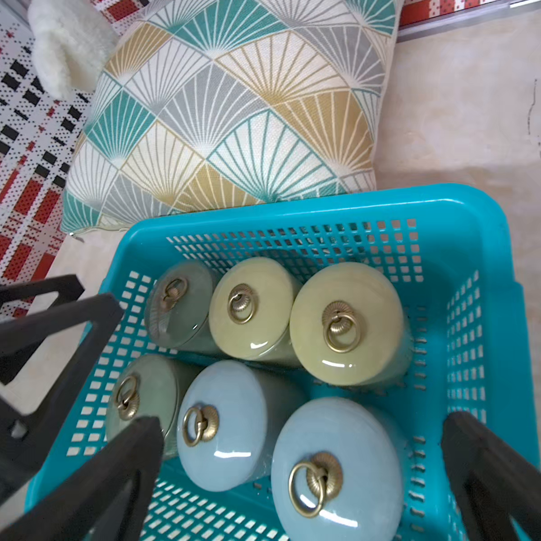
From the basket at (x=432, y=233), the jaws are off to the left as seen in the photo.
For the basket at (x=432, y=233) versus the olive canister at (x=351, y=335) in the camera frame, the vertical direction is up.
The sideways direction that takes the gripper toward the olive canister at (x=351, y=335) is right.
